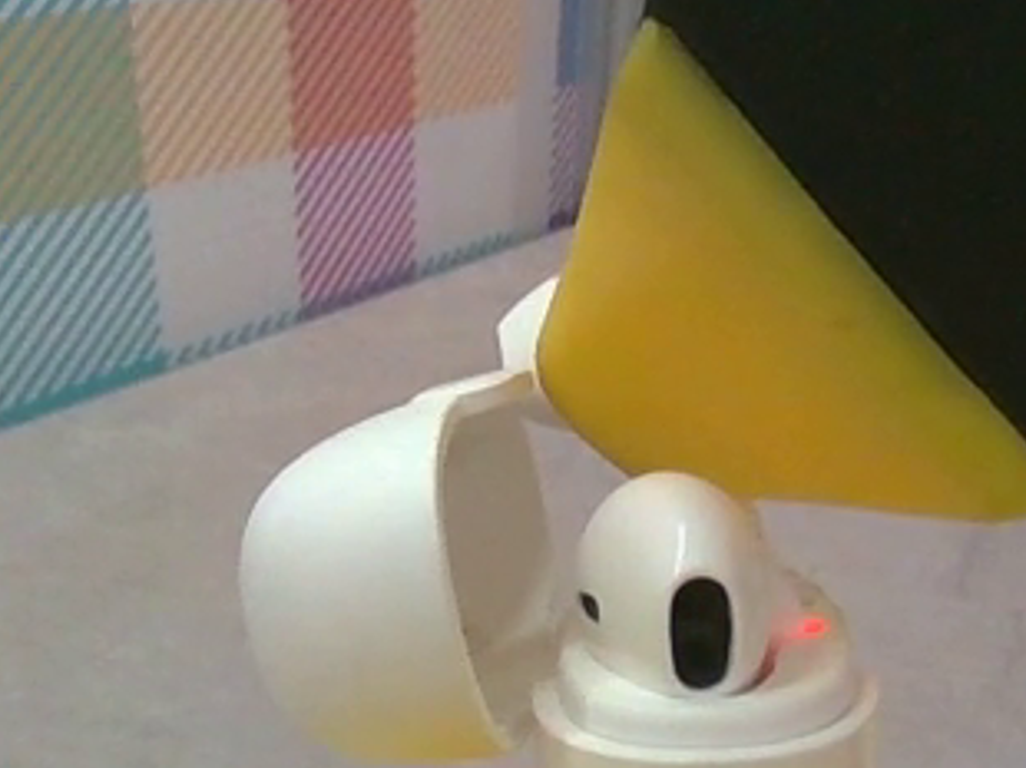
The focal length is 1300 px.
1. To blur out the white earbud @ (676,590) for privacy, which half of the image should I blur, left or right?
Right
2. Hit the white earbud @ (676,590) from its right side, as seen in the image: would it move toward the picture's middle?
Yes
